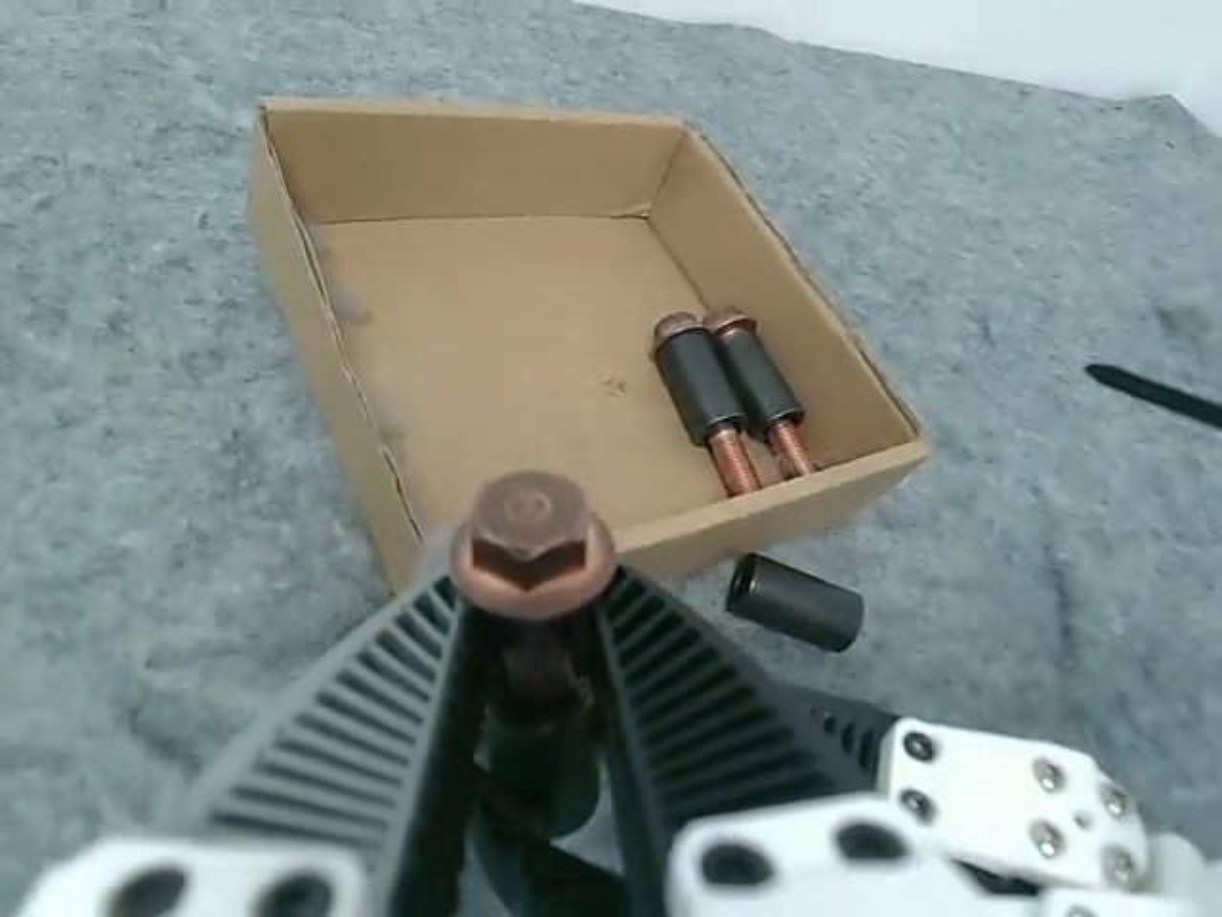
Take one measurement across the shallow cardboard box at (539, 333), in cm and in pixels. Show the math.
Physical span ~ 16.5 cm
Edge pixels: (295, 342), (842, 324)
Apparent span = sqrt((842 - 295)**2 + (342 - 324)**2) = 547 px
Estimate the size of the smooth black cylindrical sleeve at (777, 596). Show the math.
Physical span ~ 3.6 cm
Edge pixels: (731, 579), (860, 628)
Apparent span = sqrt((860 - 731)**2 + (628 - 579)**2) = 138 px
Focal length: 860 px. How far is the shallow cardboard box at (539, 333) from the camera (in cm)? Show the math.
Distance from the camera = focal length * physical span / apparent span = 860 * 16.5 / 547 = 25.9 cm
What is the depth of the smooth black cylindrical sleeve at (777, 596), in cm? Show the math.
Distance from the camera = focal length * physical span / apparent span = 860 * 3.6 / 138 = 22.4 cm
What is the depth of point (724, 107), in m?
0.401
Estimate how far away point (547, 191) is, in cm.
30.4
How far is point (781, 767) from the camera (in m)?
0.084
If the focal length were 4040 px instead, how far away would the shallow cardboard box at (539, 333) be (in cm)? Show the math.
Distance from the camera = focal length * physical span / apparent span = 4040 * 16.5 / 547 = 121.9 cm
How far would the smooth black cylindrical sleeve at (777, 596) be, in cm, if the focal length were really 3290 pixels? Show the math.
Distance from the camera = focal length * physical span / apparent span = 3290 * 3.6 / 138 = 85.8 cm
